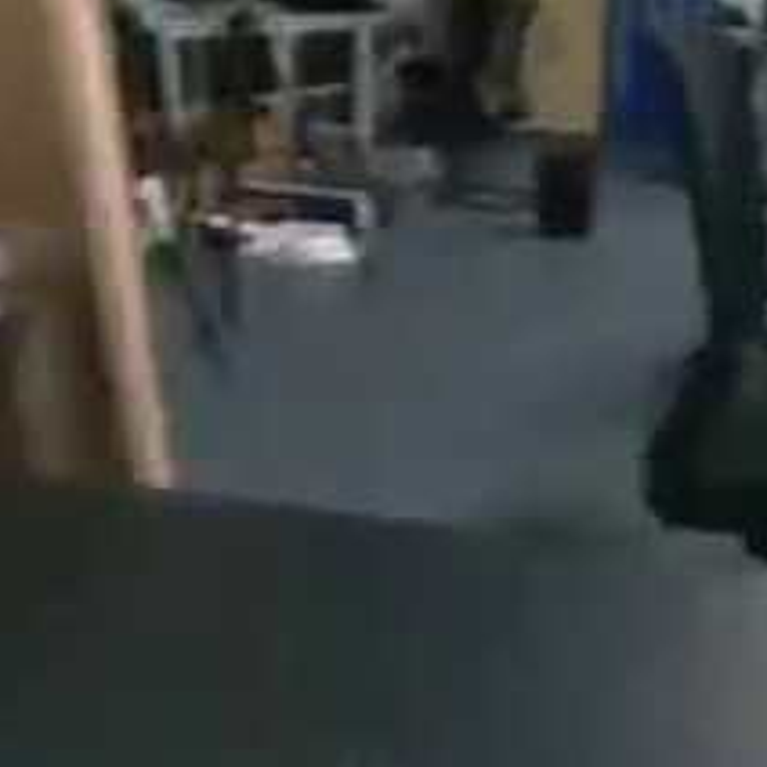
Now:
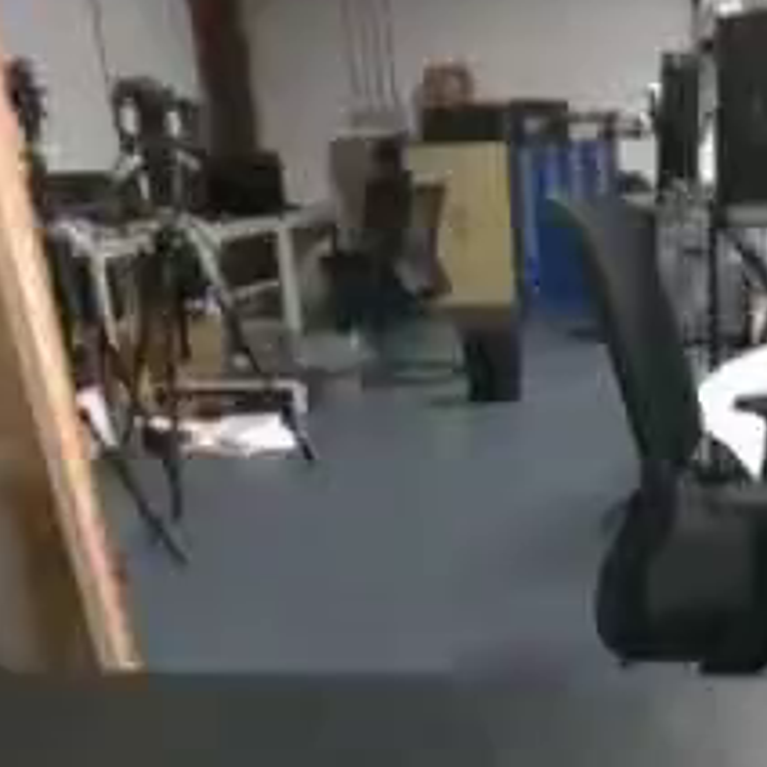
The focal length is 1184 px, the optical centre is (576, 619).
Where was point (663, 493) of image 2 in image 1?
[727, 358]
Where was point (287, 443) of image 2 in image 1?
[346, 257]
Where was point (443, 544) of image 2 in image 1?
[494, 381]
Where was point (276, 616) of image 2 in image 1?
[319, 435]
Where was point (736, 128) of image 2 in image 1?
out of view
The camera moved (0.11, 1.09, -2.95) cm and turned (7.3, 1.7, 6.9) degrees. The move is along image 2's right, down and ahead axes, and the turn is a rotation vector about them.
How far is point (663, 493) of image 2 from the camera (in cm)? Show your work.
In image 1: (727, 358)
Lens distortion: small
With the camera's turn undone = (727, 358) rotated by (-7.3, -1.7, -6.9) degrees = (666, 499)
Shift in y = 499 - 493 = 6 px, too small to triangulate
Estimated depth ≈ 161.7 cm
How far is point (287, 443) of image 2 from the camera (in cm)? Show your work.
In image 1: (346, 257)
Lens distortion: small
With the camera's turn undone = (346, 257) rotated by (-7.3, -1.7, -6.9) degrees = (284, 446)
Shift in x = 284 - 287 = -3 px, too small to triangulate
Estimated depth ≈ 482.6 cm
